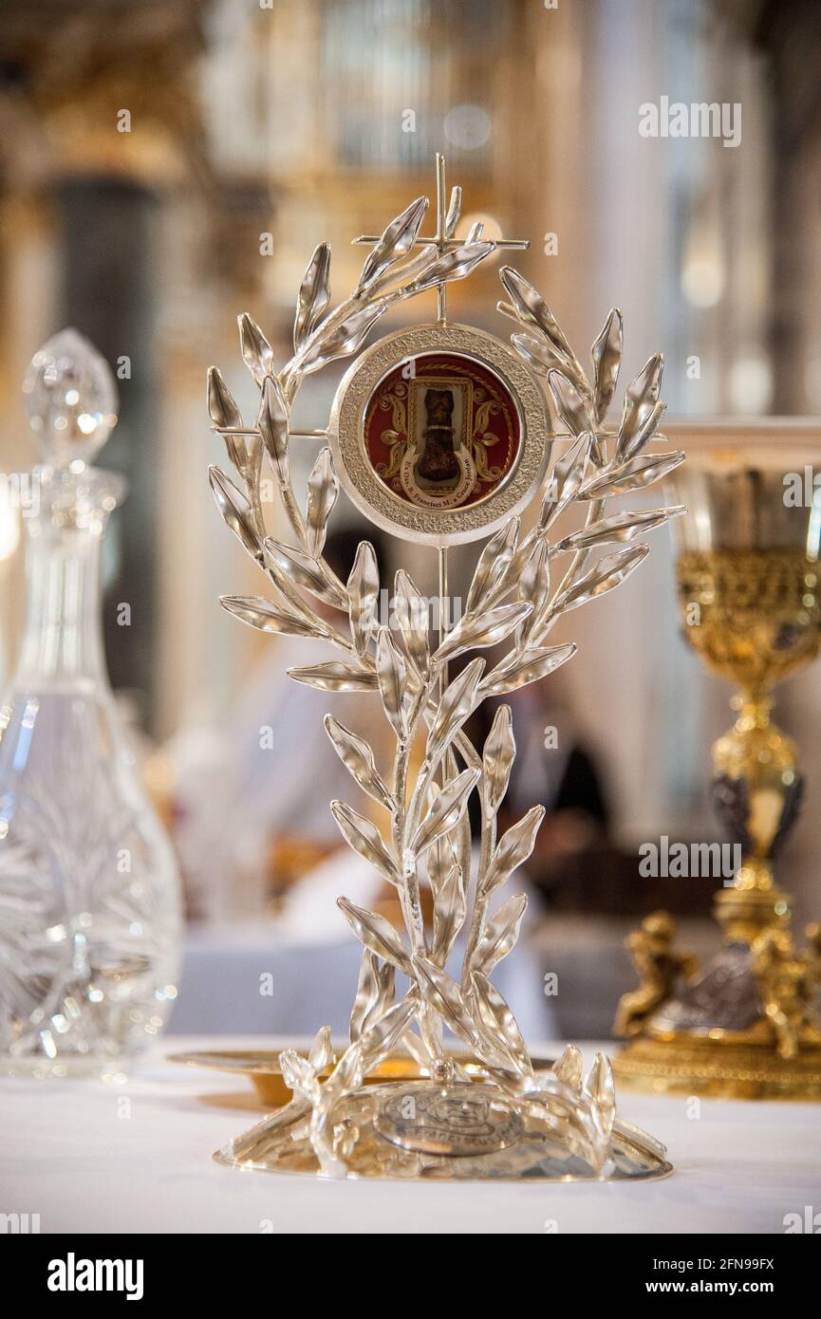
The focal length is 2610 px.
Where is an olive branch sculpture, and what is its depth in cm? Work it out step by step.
Position in the image: (426, 683)
Opposite edges: (426, 202), (446, 1079)
Size in pixels = sqrt((446 - 426)^2 + (1079 - 202)^2) = 877 px
Real size: about 30.9 cm
Distance = focal length * real size / size in pixels = 2610 * 30.9 / 877 = 92.0 cm
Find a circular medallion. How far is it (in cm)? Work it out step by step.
Position in the image: (439, 433)
Opposite edges: (365, 351), (511, 514)
Size in pixels = sqrt((511 - 365)^2 + (514 - 351)^2) = 219 px
Real size: about 7.7 cm
Distance = focal length * real size / size in pixels = 2610 * 7.7 / 219 = 91.8 cm
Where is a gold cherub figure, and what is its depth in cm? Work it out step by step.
Position in the image: (651, 973)
Opposite edges: (630, 1035), (669, 917)
Size in pixels = sqrt((669 - 630)^2 + (1035 - 917)^2) = 124 px
Real size: about 5.5 cm
Distance = focal length * real size / size in pixels = 2610 * 5.5 / 124 = 115.8 cm
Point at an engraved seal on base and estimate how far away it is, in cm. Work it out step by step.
Position in the image: (449, 1120)
Opposite edges: (375, 1118), (522, 1123)
Size in pixels = sqrt((522 - 375)^2 + (1123 - 1118)^2) = 147 px
Real size: about 4.9 cm
Distance = focal length * real size / size in pixels = 2610 * 4.9 / 147 = 87.0 cm
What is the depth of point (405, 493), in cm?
91.7
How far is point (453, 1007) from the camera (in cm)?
89.3
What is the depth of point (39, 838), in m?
1.081
